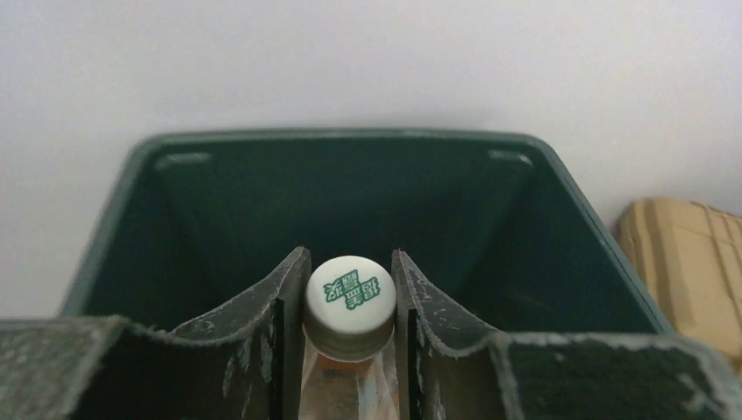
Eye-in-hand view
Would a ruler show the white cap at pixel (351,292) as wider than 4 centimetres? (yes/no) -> no
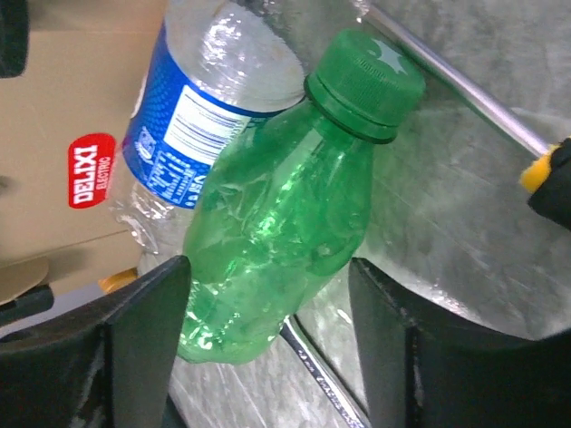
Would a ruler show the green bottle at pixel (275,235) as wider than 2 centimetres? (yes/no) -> yes
